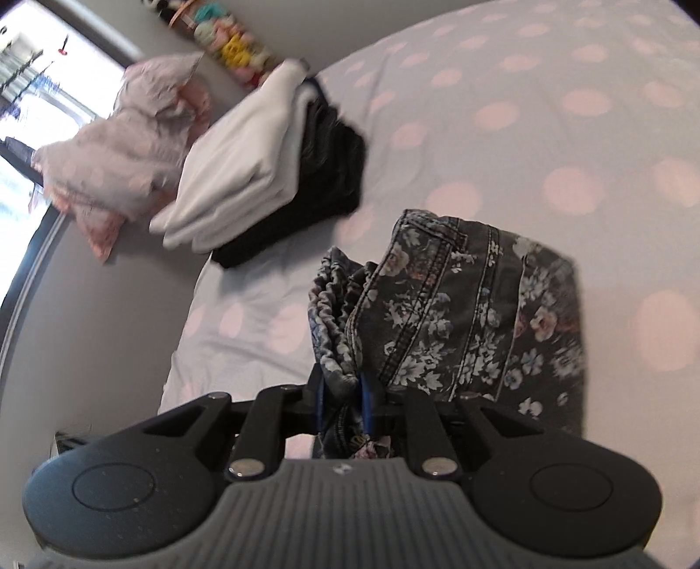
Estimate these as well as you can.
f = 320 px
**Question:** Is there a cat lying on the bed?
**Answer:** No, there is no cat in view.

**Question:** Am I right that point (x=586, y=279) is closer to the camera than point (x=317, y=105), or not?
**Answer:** yes

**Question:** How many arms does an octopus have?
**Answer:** An octopus has eight arms.

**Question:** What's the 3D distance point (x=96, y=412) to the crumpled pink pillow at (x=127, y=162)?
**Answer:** Straight line: 40.5 inches.

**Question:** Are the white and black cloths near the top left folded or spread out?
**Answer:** folded and stacked

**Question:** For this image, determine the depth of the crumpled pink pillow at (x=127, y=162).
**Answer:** About 36.3 inches.

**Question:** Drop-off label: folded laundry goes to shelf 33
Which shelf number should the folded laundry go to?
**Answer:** shelf 33

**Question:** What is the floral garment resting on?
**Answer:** It is resting on a pale sheet with pink polka dots.

